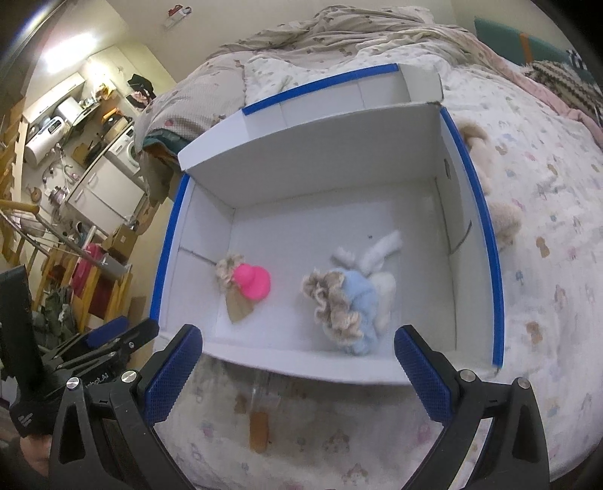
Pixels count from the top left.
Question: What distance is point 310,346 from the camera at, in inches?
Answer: 10.3 inches

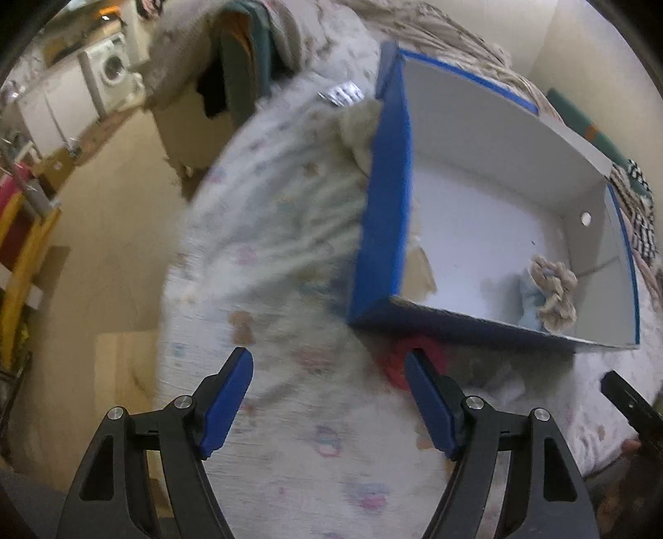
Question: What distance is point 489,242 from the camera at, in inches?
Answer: 9.8 inches

